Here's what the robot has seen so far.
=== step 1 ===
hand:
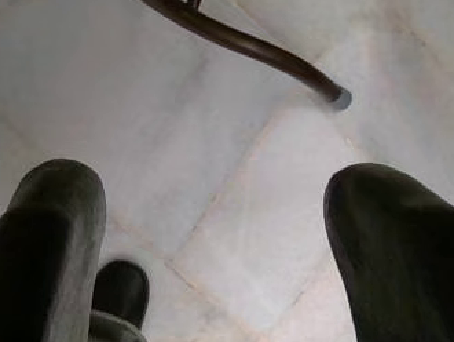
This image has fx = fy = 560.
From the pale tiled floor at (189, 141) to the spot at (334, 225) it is 562 mm.
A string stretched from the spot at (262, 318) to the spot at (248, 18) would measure 358 mm.
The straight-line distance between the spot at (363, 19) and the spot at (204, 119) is 234 mm.
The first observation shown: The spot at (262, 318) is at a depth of 658 mm.
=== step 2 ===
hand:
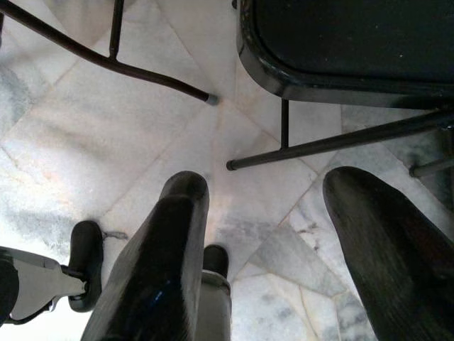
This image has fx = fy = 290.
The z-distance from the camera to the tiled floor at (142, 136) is 673 mm.
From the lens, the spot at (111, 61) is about 552 mm away.
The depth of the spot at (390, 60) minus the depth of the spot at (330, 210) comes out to 160 mm.
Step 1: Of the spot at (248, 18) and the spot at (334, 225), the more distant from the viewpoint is the spot at (248, 18).
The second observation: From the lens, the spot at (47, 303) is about 425 mm away.
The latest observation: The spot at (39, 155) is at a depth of 672 mm.
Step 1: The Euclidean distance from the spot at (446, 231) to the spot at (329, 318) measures 618 mm.
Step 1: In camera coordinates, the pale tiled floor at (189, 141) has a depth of 660 mm.
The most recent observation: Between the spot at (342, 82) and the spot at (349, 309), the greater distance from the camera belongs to the spot at (349, 309).
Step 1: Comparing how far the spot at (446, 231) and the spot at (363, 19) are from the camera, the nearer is the spot at (446, 231).
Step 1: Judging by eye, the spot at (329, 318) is 666 mm from the camera.
